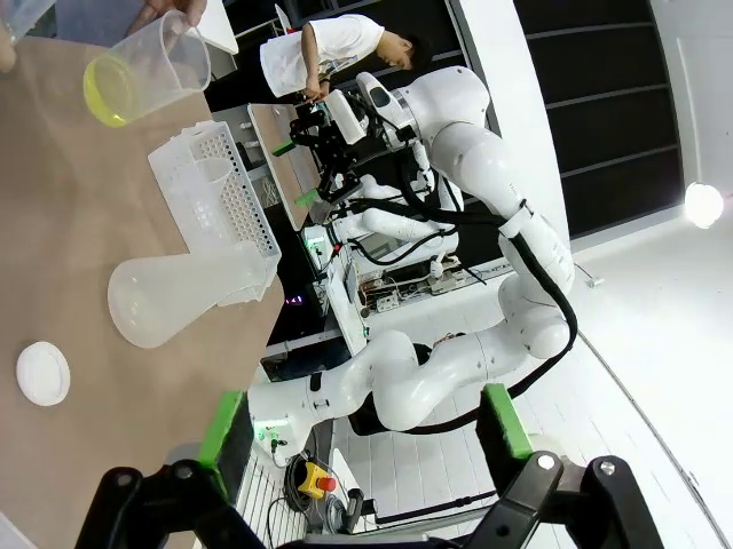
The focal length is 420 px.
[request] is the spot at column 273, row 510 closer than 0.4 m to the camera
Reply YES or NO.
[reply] NO
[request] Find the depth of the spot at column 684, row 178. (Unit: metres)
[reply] 4.08
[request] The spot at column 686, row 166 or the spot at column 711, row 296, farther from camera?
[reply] spot at column 686, row 166
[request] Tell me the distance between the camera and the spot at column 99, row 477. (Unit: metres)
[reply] 0.29
